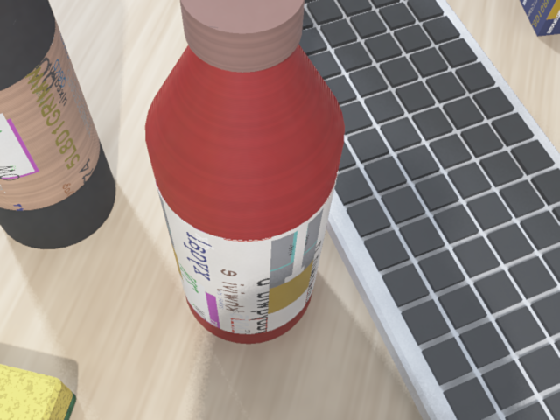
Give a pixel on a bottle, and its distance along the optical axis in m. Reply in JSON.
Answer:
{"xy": [245, 165], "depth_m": 0.176}

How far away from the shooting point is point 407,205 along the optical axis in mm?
314

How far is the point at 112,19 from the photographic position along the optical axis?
38.9 cm

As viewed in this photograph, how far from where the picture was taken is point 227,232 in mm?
196

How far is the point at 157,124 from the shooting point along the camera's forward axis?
0.188 metres

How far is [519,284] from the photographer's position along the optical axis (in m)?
0.297

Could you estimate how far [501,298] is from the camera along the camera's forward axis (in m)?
0.292

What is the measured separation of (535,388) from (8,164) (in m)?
0.236

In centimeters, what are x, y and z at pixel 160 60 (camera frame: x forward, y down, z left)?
(37.5, -8.7, 7.0)

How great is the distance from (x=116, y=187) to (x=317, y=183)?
0.566ft

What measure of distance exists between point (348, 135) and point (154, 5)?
0.155m

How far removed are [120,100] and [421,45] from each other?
0.173 m

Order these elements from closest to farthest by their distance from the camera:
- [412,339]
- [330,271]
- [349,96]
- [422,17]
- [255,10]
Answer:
[255,10] < [412,339] < [330,271] < [349,96] < [422,17]

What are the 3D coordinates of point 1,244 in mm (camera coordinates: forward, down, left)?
(315, 17, 137)

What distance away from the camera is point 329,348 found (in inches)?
11.63

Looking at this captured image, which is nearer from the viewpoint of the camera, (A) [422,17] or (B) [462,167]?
(B) [462,167]

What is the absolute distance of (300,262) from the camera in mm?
233

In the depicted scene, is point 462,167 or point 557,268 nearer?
point 557,268
